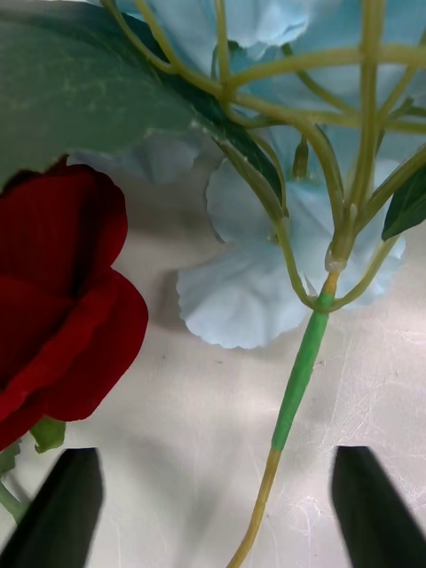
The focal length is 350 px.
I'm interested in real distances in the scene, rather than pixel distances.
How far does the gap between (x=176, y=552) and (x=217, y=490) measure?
3.5 cm

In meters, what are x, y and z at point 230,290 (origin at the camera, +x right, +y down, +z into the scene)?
(0.007, 0.002, 0.113)

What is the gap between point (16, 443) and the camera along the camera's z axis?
13.7 centimetres

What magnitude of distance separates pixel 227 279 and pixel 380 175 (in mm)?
54

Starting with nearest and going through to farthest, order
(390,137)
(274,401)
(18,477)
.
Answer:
(390,137) → (274,401) → (18,477)

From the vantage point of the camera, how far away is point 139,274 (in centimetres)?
11.7

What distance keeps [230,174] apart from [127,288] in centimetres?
4.8

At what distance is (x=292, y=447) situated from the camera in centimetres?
12.0

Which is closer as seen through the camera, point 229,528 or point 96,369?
point 96,369

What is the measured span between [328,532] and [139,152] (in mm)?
146

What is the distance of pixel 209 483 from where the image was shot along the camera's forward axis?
0.418 feet

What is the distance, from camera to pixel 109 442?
13.1cm

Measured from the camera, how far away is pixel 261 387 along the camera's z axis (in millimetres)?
118

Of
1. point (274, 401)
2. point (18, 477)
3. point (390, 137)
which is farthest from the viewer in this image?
point (18, 477)

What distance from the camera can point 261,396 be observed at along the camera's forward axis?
0.118m

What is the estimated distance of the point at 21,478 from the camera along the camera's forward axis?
0.141 meters

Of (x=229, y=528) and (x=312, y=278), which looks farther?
(x=229, y=528)

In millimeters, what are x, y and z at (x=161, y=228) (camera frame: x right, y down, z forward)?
(-15, -18, 113)

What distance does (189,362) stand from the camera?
0.120 metres

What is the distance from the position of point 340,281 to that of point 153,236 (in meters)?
0.060

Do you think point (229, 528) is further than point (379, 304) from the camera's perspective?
Yes

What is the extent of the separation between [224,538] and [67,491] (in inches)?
2.89

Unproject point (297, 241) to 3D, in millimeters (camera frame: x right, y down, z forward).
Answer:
(27, -13, 104)
